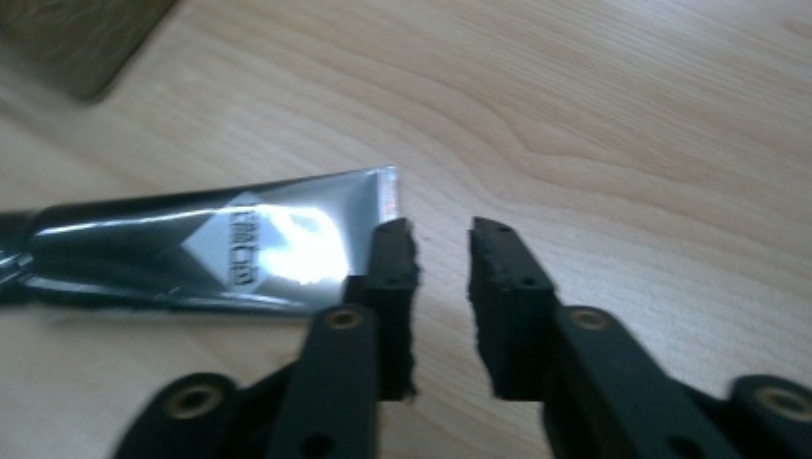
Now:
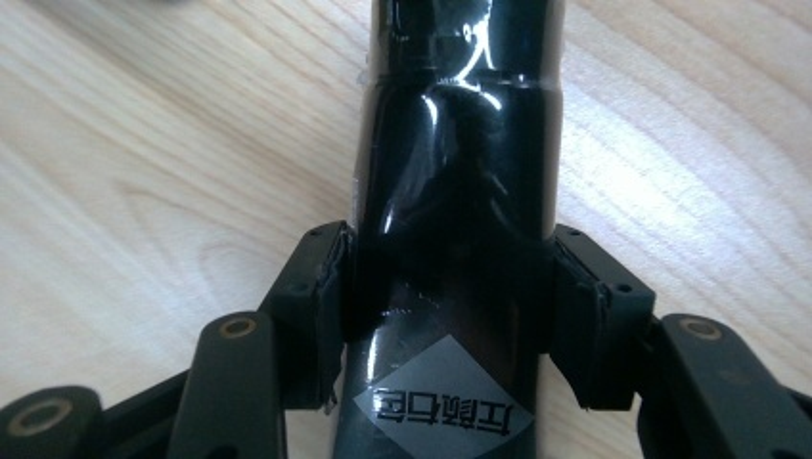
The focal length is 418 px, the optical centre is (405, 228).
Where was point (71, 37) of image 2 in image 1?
[21, 132]
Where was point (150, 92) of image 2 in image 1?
[64, 156]
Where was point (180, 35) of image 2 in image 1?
[89, 123]
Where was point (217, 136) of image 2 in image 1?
[102, 175]
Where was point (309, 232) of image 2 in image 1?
hidden
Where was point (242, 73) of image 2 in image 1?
[122, 139]
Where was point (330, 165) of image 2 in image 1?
[170, 183]
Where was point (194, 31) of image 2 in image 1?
[97, 121]
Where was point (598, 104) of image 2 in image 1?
[328, 130]
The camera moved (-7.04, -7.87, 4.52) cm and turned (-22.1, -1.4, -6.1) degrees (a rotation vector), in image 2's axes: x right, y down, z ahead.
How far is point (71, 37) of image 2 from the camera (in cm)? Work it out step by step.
Match in image 1: (21, 132)
Lens distortion: small
Without the rotation = (21, 132) rotated by (22.1, 1.4, 6.1) degrees = (-15, -112)
Shift in y = -112 − 37 = -149 px
Pixels from centre = -112 − 228 = -340 px
Depth = (focal length × move down − pixels from centre × move ahead) ÷ shift = (418 × (-7.87) − (-340) × 4.52) ÷ (-149) = (-3289.66 − (-1536.8)) ÷ (-149) = -1752.86 ÷ (-149) = 11.8 cm
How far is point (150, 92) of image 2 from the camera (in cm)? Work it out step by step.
Match in image 1: (64, 156)
Lens distortion: small
Without the rotation = (64, 156) rotated by (22.1, 1.4, 6.1) degrees = (42, -72)
Shift in y = -72 − 92 = -164 px
Pixels from centre = -72 − 228 = -300 px
Depth = (focal length × move down − pixels from centre × move ahead) ÷ shift = (418 × (-7.87) − (-300) × 4.52) ÷ (-164) = (-3289.66 − (-1356)) ÷ (-164) = -1933.66 ÷ (-164) = 11.8 cm
